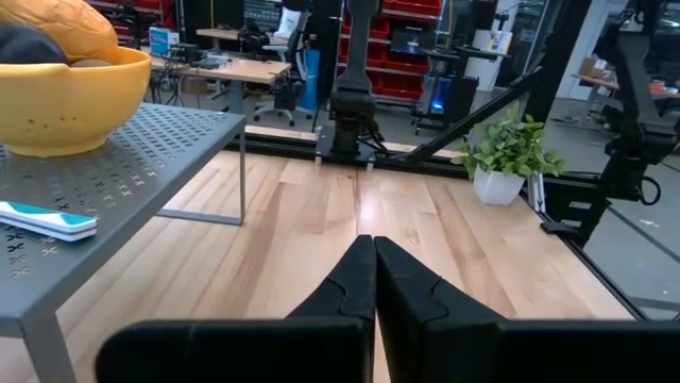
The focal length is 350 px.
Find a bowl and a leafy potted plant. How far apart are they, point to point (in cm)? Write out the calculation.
Bowl: pixel (67, 104), depth ≈ 21.9 cm
Leafy potted plant: pixel (506, 159), depth ≈ 57.1 cm
Gap across the image ≈ 45.0 cm
Depth gap = 57.1 - 21.9 = 35.2 cm
Total distance = sqrt(gap across the image^2 + depth gap^2) = sqrt(45.0^2 + 35.2^2) = 57.1 cm
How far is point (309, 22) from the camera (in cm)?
409.1
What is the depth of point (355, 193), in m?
0.610
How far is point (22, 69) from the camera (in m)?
0.186
